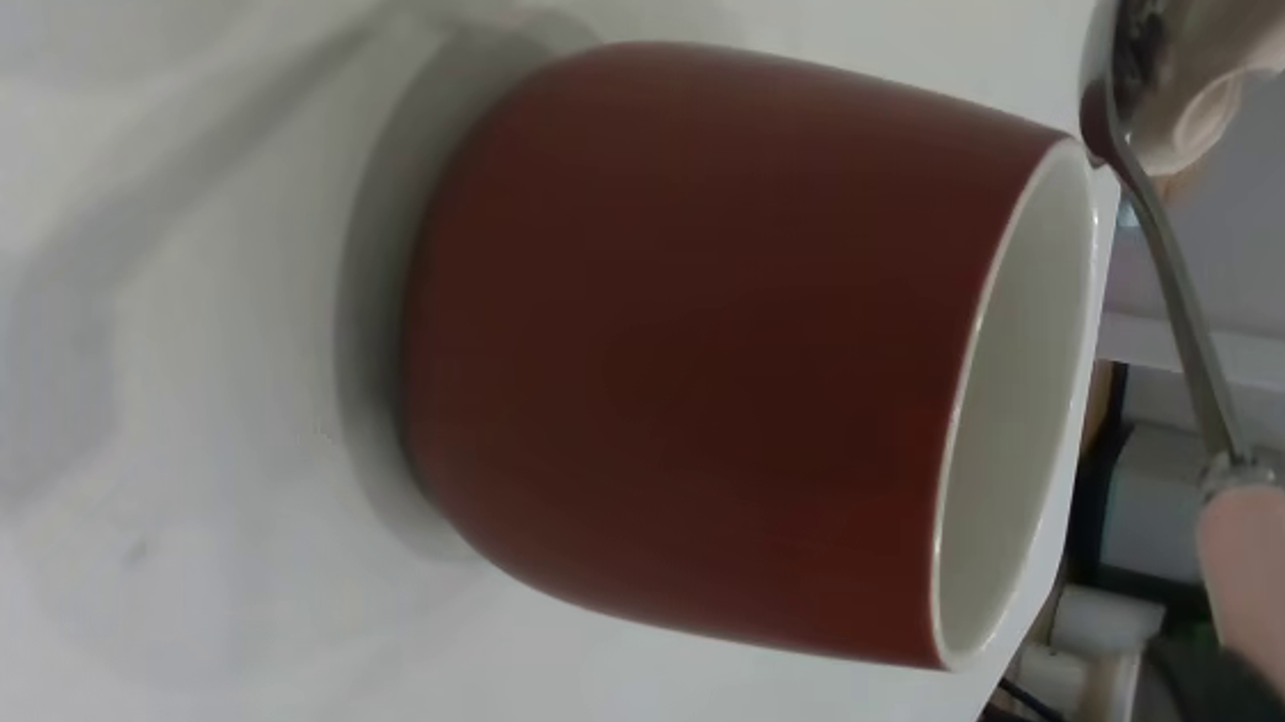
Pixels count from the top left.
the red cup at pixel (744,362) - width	0.12 m
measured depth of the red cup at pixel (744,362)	0.18 m
